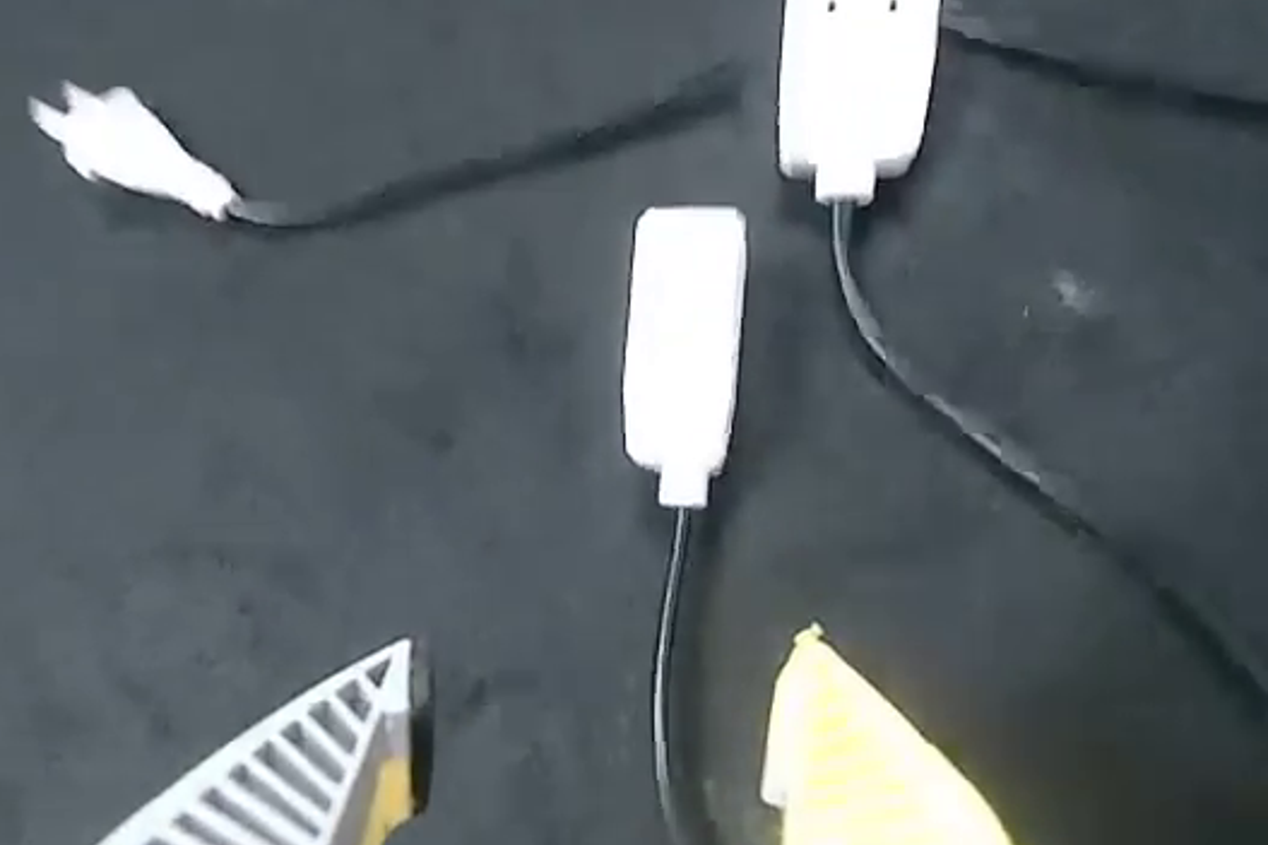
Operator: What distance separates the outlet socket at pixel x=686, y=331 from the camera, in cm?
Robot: I'd say 20.4 centimeters.
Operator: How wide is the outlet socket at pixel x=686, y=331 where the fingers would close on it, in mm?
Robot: My estimate is 21 millimeters.
